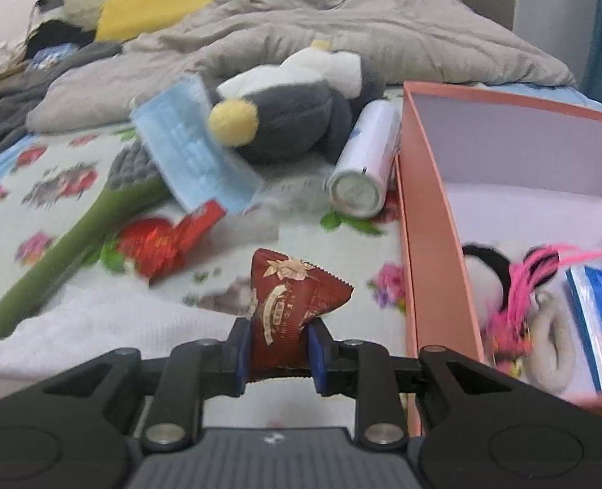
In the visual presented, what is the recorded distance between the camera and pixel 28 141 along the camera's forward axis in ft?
1.91

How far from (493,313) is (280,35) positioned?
58.0 centimetres

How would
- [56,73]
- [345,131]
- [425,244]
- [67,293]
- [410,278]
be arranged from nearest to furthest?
[425,244] → [410,278] → [67,293] → [345,131] → [56,73]

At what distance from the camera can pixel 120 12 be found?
134.3 centimetres

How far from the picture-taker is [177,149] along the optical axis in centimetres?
39.6

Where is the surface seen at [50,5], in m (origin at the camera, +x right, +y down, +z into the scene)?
(-1.341, -1.315, 1.377)

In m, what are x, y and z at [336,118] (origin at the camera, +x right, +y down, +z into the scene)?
(0.044, -0.152, 0.436)

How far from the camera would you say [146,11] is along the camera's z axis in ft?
4.42

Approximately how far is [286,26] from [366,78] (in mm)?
262

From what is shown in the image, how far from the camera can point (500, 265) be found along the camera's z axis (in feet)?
0.79

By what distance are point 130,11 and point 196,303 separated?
5.527 feet

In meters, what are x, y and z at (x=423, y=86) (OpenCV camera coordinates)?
(0.128, -0.161, 0.345)

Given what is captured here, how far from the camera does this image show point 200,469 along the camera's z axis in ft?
0.17

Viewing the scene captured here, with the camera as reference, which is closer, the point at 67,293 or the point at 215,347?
the point at 215,347

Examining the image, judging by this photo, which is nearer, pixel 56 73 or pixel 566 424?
pixel 566 424

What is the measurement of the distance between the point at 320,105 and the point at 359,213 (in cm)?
13.3

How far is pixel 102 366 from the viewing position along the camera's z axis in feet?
0.28

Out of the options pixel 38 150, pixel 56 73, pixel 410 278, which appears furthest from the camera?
pixel 56 73

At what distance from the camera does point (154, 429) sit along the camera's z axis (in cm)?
6.1

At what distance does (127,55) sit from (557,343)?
0.96 m

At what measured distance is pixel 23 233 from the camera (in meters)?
0.37

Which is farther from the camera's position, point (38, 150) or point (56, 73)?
point (56, 73)

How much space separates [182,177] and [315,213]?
15.1cm
